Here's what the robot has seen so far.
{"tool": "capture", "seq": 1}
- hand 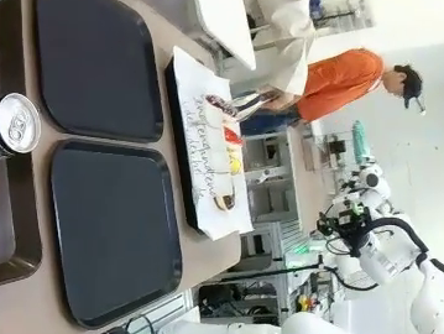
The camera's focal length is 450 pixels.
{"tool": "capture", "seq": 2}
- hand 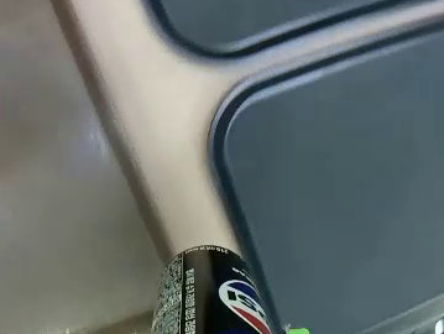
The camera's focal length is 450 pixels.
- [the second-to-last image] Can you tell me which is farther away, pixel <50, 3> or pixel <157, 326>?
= pixel <157, 326>
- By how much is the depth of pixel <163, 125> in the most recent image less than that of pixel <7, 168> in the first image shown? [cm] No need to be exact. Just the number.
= 13
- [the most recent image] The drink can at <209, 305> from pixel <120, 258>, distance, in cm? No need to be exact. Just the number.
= 22
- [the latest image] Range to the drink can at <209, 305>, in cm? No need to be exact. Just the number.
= 16
